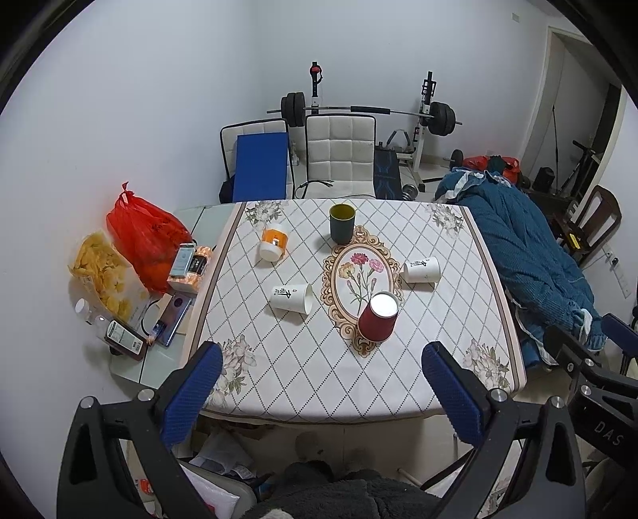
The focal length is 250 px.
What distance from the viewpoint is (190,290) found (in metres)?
0.626

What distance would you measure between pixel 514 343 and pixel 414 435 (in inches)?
30.22

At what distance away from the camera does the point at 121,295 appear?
508 millimetres

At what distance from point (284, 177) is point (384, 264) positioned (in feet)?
2.774

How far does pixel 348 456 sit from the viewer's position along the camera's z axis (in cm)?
91.2

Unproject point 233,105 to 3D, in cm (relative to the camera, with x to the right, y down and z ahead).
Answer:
(-58.1, -110.1, 127.8)

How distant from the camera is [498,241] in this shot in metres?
1.228

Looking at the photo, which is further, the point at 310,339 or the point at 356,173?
the point at 356,173

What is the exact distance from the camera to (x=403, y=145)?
7.330ft

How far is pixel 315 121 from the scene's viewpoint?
1.202m

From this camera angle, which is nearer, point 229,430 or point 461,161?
point 229,430

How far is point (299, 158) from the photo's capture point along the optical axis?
7.451ft

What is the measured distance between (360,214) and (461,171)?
4.804 ft

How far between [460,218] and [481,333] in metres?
0.458

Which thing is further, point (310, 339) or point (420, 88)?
point (420, 88)

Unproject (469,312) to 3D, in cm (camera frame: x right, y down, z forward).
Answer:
(40.8, 11.4, 57.6)

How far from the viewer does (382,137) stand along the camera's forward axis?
7.236ft

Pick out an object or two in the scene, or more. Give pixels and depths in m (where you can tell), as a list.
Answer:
- snack bag (106,275)
- red bag (146,239): 0.576 m
- dark green cup (342,223): 0.656 m
- red paper cup (378,322): 0.489 m
